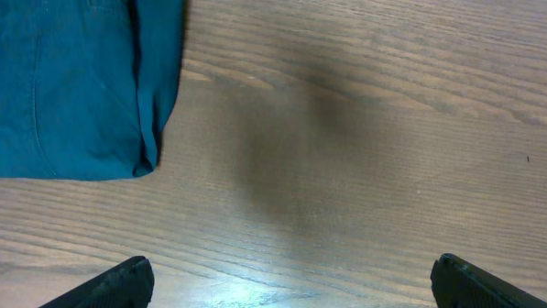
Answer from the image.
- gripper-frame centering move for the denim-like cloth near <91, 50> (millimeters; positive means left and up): 162, 51
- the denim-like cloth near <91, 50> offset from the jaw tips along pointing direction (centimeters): 18.1
